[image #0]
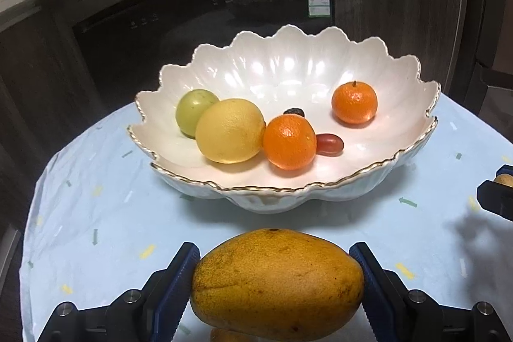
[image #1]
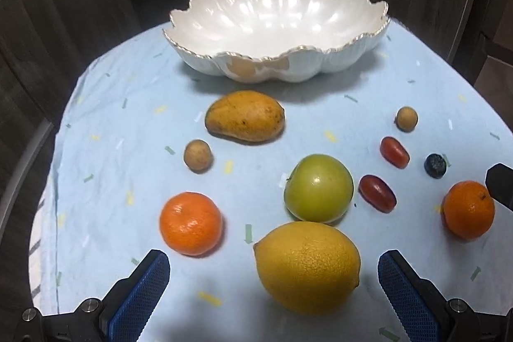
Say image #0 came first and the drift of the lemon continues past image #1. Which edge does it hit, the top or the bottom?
The bottom

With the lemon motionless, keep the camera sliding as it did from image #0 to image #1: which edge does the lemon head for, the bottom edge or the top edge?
The bottom edge

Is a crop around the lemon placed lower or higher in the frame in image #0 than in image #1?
Higher

